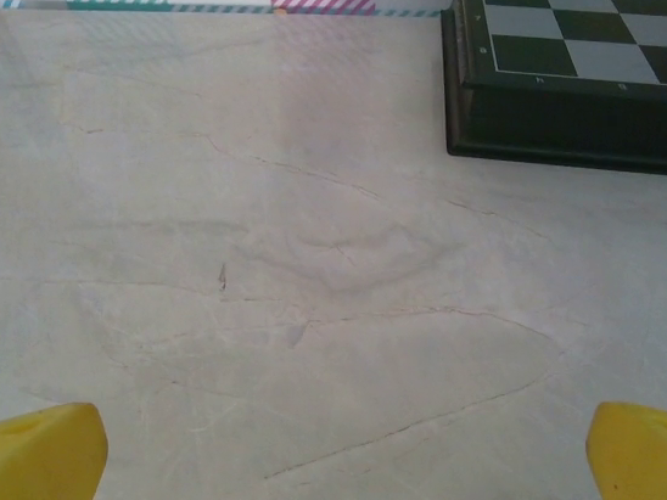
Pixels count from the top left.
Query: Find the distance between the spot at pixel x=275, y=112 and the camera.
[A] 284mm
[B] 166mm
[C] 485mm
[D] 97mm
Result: [A]
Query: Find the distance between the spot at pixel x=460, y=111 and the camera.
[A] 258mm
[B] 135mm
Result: [A]
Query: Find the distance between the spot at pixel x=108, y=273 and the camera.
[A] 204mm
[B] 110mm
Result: [A]
